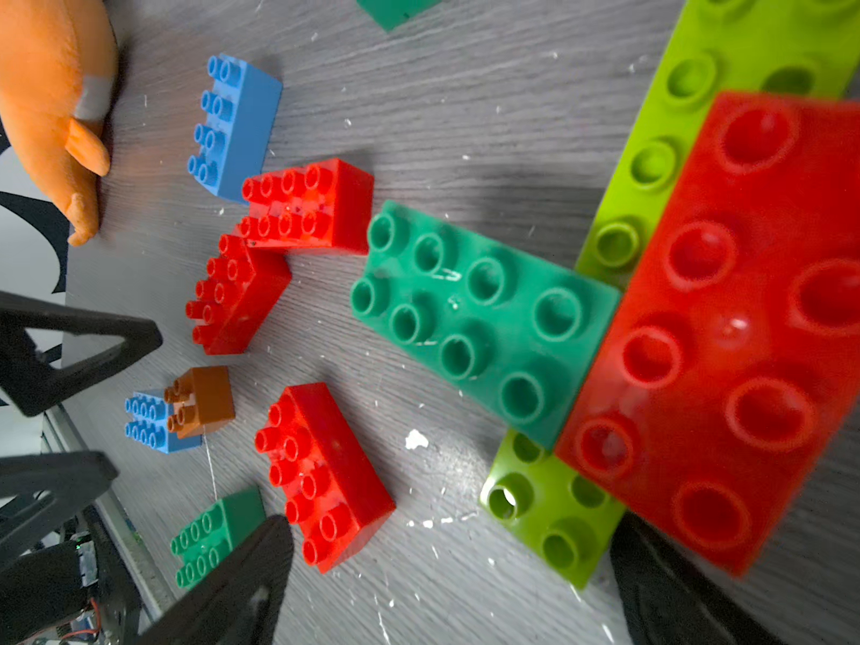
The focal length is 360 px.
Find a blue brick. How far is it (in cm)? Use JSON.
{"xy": [238, 104], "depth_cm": 18.2}
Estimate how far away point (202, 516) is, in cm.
19.1
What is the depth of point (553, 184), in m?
0.109
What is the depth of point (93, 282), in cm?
42.1
